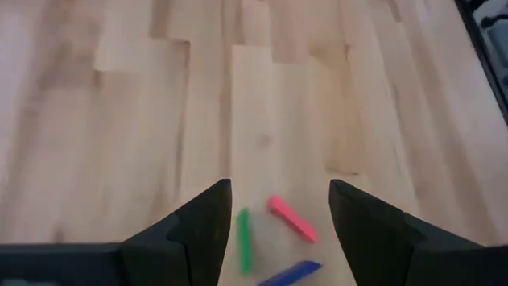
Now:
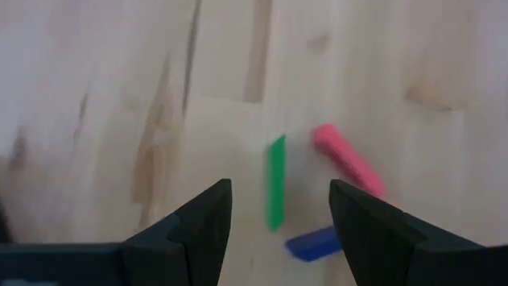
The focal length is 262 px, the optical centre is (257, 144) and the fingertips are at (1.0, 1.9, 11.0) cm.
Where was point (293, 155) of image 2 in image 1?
[255, 220]
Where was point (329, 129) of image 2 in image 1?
[277, 198]
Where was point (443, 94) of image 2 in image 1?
[350, 165]
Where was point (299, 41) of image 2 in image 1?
[250, 142]
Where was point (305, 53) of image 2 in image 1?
[255, 150]
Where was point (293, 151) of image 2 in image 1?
[254, 217]
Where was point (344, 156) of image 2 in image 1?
[290, 217]
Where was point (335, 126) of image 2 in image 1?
[281, 195]
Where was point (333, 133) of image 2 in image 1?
[280, 201]
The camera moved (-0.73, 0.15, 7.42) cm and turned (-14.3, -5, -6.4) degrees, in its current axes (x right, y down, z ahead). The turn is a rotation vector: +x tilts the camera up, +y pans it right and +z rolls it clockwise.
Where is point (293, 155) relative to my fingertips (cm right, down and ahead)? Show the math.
Same point in image 1: (255, 220)
Lens distortion: small
Without the rotation = (255, 220) rotated by (14.3, 5, 6.4) degrees = (273, 153)
Parallax in x = 273 - 293 = -20 px
Pixels from centre = 273 - 257 = 16 px
Depth = (focal length * move right - pixels from centre * move ahead) / parallax = (262 * (-0.73) - 16 * 7.42) / (-20) = (-191.26 - 118.72) / (-20) = -309.98 / (-20) = 15.5 cm
Right of the camera = (x - centre x) * depth / focal length = (293 - 257) * 15.5 / 262 = 2.1 cm
Down from the camera = (y - centre y) * depth / focal length = (155 - 144) * 15.5 / 262 = 0.7 cm
Offset = (right, down, depth) - fingertips = (2.1, 0.7, 15.5) - (1.0, 1.9, 11.0) = (1.1, -1.2, 4.5) cm
Between the fingers? no
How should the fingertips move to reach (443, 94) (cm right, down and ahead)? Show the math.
Same point in image 1: (350, 165)
Lens distortion: small
Without the rotation = (350, 165) rotated by (14.3, 5, 6.4) degrees = (378, 111)
Parallax in x = 378 - 443 = -65 px
Pixels from centre = 378 - 257 = 121 px
Depth = (focal length * move right - pixels from centre * move ahead) / parallax = (262 * (-0.73) - 121 * 7.42) / (-65) = (-191.26 - 897.82) / (-65) = -1089.08 / (-65) = 16.8 cm
Right of the camera ≈ 12.1 cm
Down from the camera ≈ -3.3 cm
Offset = (right, down, depth) - fingertips = (12.1, -3.3, 16.8) - (1.0, 1.9, 11.0) = (11.1, -5.2, 5.8) cm
Between the fingers? no
